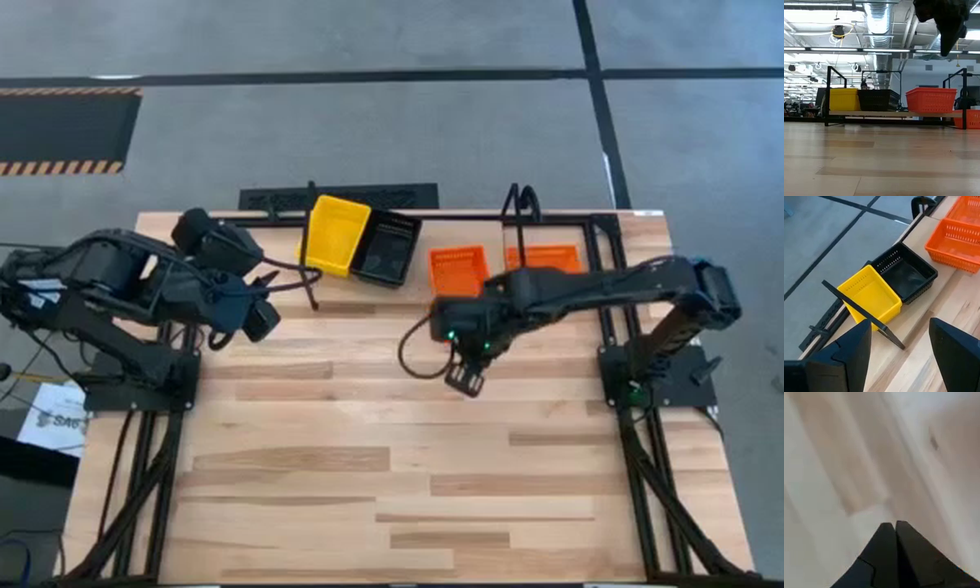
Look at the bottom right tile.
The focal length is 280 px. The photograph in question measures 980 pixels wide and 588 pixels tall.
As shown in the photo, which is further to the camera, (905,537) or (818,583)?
(818,583)

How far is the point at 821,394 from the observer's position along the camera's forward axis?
0.826 feet

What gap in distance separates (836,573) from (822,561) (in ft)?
0.061

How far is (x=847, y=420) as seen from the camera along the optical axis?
25.7cm

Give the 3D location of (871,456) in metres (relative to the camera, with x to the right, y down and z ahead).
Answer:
(-0.010, -0.031, 0.263)

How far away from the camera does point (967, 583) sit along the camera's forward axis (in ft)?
0.209

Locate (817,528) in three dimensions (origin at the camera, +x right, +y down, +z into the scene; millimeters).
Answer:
(-63, 37, 271)

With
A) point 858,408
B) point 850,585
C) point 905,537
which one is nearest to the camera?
point 850,585

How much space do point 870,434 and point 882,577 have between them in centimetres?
20.8

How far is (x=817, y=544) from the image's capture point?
274 millimetres

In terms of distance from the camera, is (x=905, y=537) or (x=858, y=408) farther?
(x=858, y=408)

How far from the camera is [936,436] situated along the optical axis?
0.263 m

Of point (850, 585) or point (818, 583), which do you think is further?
point (818, 583)

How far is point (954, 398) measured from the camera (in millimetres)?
258

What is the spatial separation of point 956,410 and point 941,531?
0.373 ft

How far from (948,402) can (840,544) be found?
166 millimetres

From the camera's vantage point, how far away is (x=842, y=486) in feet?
0.873

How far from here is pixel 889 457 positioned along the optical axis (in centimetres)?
26.4

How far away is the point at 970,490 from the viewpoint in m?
0.272

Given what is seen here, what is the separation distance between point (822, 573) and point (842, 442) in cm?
13.0

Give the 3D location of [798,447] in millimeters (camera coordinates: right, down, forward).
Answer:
(-78, -40, 258)

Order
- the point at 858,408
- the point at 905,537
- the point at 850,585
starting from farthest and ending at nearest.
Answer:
the point at 858,408
the point at 905,537
the point at 850,585

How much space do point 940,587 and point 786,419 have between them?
0.233m
